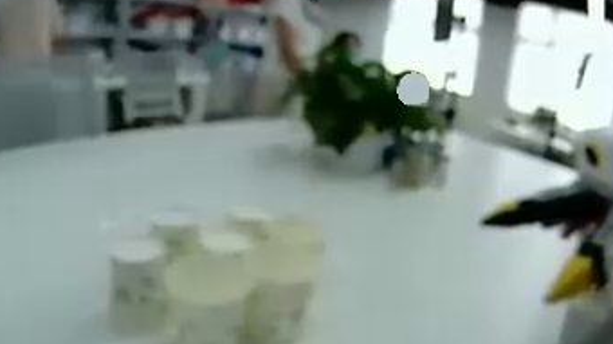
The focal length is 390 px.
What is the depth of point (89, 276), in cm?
42.1
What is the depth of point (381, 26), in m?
5.32
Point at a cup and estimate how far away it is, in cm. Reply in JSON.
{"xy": [210, 289], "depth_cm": 30.4}
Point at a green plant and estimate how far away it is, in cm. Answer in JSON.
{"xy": [350, 96], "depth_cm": 79.1}
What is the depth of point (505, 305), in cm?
44.5
